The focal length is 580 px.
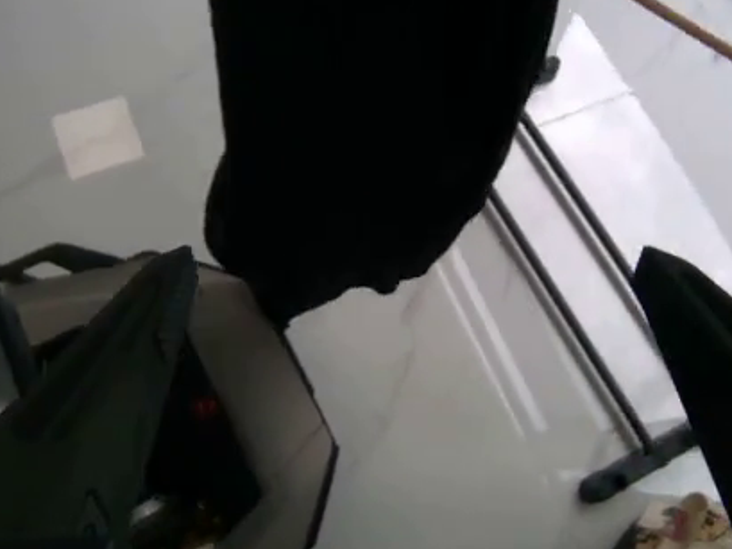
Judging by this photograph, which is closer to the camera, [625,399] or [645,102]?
[625,399]

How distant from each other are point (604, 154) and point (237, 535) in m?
0.914

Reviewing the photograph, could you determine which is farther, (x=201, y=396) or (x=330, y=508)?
(x=330, y=508)

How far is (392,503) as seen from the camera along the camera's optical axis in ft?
2.969

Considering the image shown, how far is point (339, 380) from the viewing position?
0.956 m

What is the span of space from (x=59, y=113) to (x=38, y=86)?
7.1cm

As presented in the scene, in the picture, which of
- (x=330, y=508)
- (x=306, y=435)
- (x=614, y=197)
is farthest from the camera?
(x=614, y=197)

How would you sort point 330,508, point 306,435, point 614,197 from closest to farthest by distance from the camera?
point 306,435, point 330,508, point 614,197

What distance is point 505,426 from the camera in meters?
0.948

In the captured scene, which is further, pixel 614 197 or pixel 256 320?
pixel 614 197

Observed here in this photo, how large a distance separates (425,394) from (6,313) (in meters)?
0.718

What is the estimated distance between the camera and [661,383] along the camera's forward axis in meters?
0.978

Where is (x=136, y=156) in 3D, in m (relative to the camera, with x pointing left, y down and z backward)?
(0.406, -0.210, -1.031)

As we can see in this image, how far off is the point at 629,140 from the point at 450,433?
660mm

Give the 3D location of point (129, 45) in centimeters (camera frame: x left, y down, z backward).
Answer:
(44.7, -43.5, -109.8)

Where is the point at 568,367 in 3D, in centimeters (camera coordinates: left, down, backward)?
(-34.3, 15.8, -98.0)

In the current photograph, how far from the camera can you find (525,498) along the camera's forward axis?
0.917 metres

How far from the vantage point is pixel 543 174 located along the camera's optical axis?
1084 millimetres

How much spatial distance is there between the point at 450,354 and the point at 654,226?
17.96 inches

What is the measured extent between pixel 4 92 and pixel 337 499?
0.927 meters

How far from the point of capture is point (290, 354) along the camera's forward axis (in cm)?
73.8

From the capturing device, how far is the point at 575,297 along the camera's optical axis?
3.329 feet

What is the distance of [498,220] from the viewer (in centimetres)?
105.6
